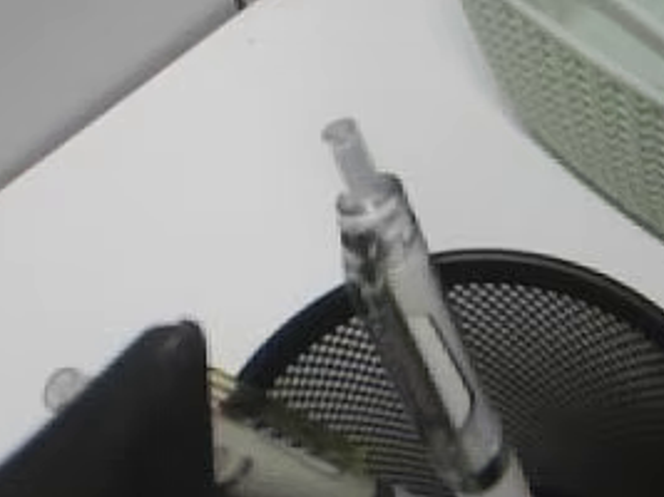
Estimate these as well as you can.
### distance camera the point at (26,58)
345 millimeters

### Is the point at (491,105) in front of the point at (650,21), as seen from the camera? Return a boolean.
false

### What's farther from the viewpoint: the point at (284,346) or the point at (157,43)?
the point at (157,43)

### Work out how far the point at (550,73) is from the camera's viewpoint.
275 millimeters

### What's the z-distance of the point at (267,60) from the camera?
373 millimeters

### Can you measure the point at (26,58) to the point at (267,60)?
71 millimeters

